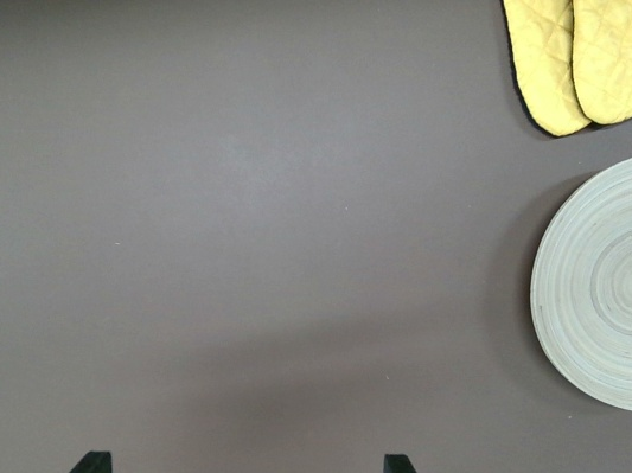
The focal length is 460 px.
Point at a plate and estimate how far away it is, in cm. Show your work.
Position in the image: (592, 279)
Endpoints: (592, 178), (592, 395)
Apparent size = 395 - 178 = 217 px
Real size ≈ 25.8 cm
Depth = focal length * real size / apparent size = 460 * 25.8 / 217 = 54.7 cm
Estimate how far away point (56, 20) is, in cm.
52.8
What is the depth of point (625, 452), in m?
0.580
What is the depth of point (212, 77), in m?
0.533
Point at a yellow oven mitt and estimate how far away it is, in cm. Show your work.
Position in the image: (540, 24)
Endpoints: (516, 70), (571, 62)
Apparent size = sqrt((571 - 516)^2 + (70 - 62)^2) = 56 px
Real size ≈ 5.9 cm
Depth = focal length * real size / apparent size = 460 * 5.9 / 56 = 48.5 cm
